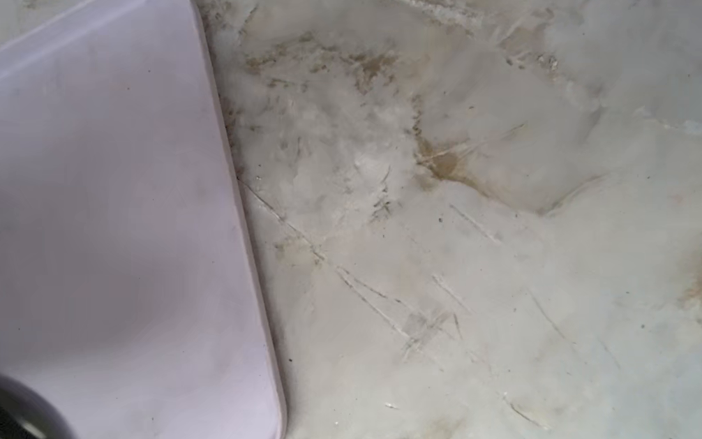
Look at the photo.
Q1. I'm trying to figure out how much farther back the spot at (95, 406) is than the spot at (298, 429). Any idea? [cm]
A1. 4.9 centimeters.

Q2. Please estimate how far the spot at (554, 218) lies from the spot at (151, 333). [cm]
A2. 23.7 centimeters.

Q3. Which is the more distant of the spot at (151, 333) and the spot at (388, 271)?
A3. The spot at (151, 333).

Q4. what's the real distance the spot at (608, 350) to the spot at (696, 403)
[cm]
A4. 4.1 centimeters.

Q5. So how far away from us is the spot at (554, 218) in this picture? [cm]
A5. 21.4 centimeters.

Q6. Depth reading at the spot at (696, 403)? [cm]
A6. 18.5 centimeters.

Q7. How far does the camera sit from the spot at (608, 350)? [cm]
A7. 20.0 centimeters.

